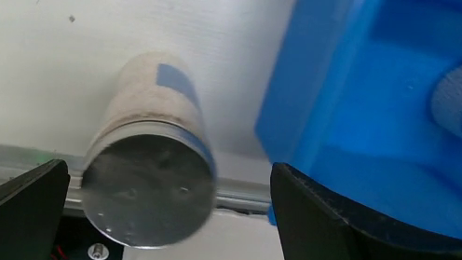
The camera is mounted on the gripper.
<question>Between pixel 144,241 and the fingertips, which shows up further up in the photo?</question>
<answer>the fingertips</answer>
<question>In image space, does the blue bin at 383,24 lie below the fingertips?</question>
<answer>no</answer>
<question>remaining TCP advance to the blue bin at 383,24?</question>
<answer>about 14.8 cm</answer>
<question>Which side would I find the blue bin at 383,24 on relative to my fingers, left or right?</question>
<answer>right</answer>
